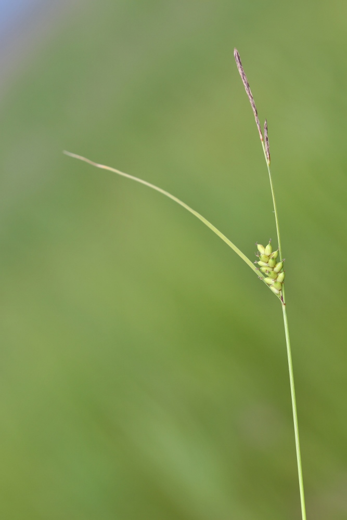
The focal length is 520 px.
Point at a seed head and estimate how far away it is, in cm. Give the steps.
Location: (248, 90)
Edges: (234, 49), (262, 141)
Size in the image = sqrt((262 - 234)^2 + (141 - 49)^2) = 96 px
Physical size ≈ 2.4 cm
Depth = focal length * physical size / size in the image = 520 * 2.4 / 96 = 13.0 cm
